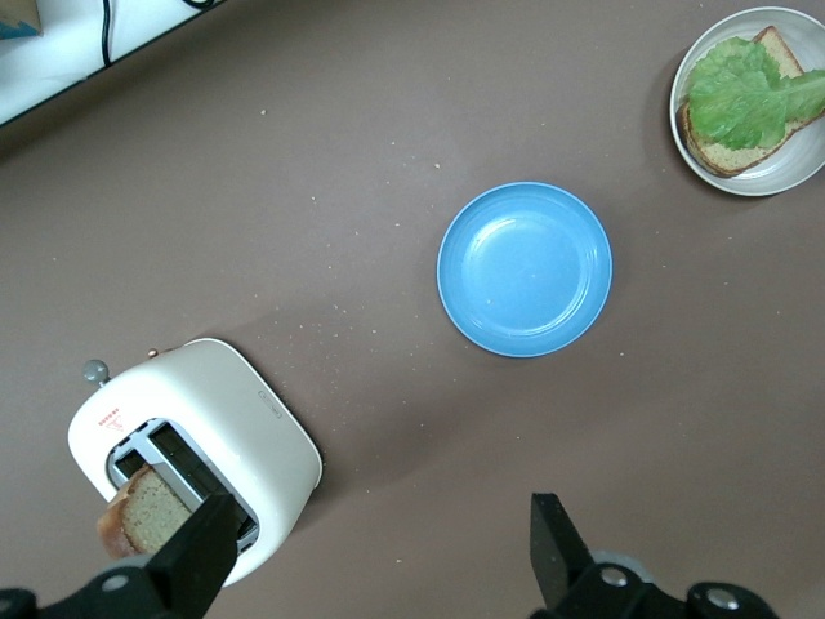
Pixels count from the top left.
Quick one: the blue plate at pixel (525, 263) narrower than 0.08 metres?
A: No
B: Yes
A

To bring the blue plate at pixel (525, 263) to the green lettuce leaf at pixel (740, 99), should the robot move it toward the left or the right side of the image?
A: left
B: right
B

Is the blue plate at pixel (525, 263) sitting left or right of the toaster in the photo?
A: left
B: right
B

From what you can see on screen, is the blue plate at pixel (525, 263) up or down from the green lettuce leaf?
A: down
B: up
A

